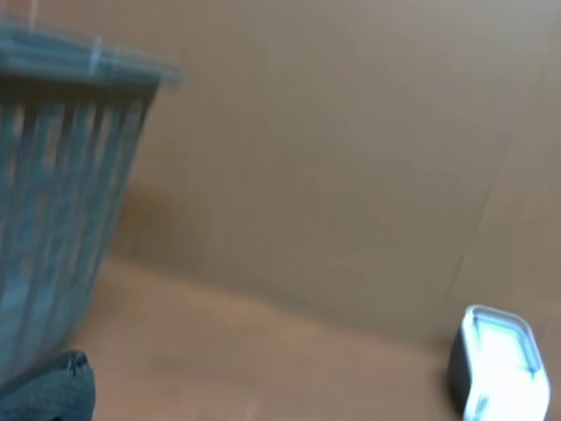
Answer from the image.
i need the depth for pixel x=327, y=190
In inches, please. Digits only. 24.5
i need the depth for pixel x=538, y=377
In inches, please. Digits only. 18.9
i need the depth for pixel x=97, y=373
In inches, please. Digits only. 17.4
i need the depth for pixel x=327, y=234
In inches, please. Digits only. 25.0
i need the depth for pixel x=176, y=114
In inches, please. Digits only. 25.1
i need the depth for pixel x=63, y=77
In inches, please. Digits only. 10.0
